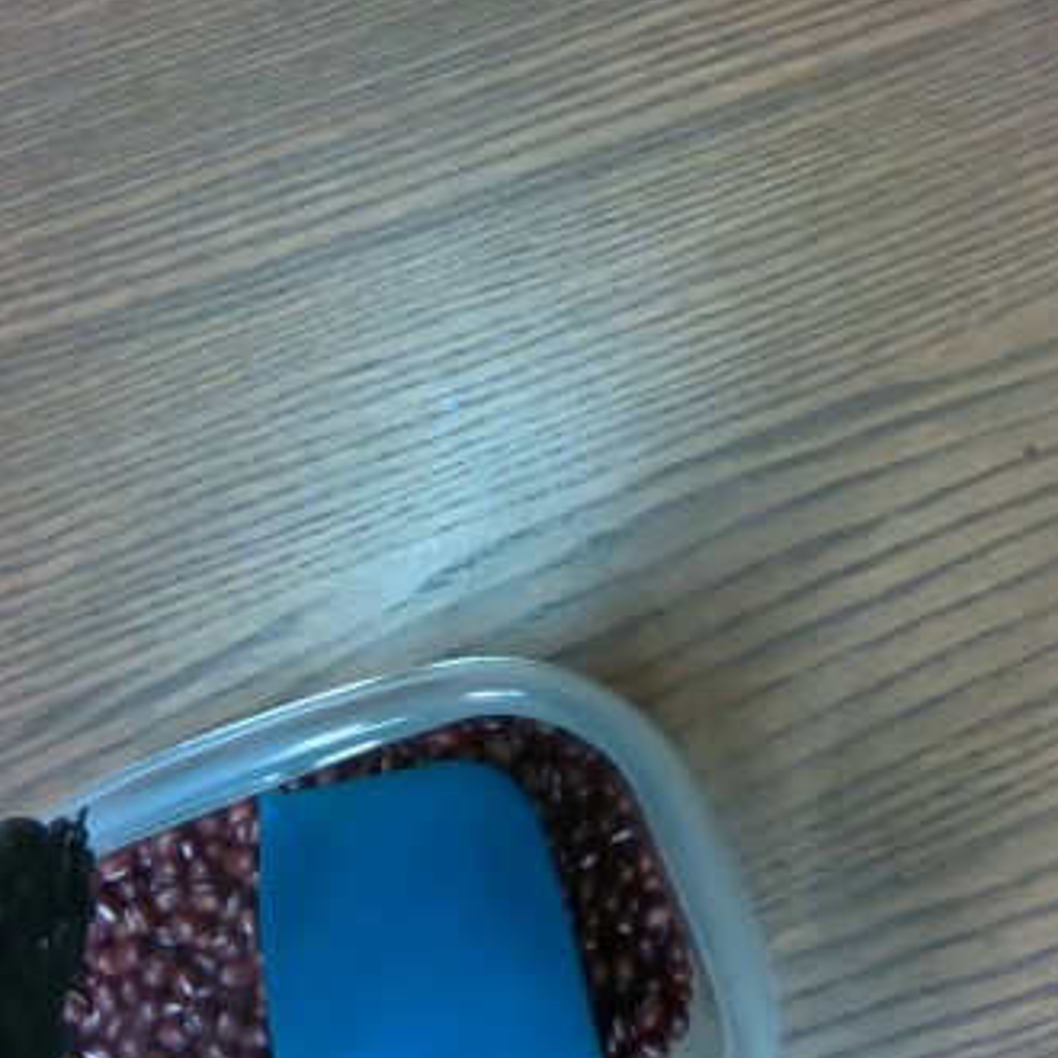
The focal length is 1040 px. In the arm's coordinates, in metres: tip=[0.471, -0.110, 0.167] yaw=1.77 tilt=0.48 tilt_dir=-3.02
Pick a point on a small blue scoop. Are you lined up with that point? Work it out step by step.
Small blue scoop: at (424, 969)
Where the gripper would land: (582, 709)
Error right in the image: about -0.025 m
Error up in the image: about -0.035 m
Image right, in the arm's axes = (cos(yaw), sin(yaw)) = (cos(1.77), sin(1.77)) = (-0.198, 0.980)
Image up, in the arm's axes = (-sin(yaw), cos(yaw)) = (-0.980, -0.198)
Move = error right * image right + error up * image up = -0.025 * (-0.198, 0.980) + (-0.035) * (-0.980, -0.198) = (0.039, -0.018) m
Goal = tip + move = (0.471, -0.110) + (0.039, -0.018) = (0.510, -0.128) m
Distance to move = sqrt(0.039^2 + (-0.018)^2) = 0.043 m
Lined up (within 0.02 m)? 0.043 >= 0.02, so no
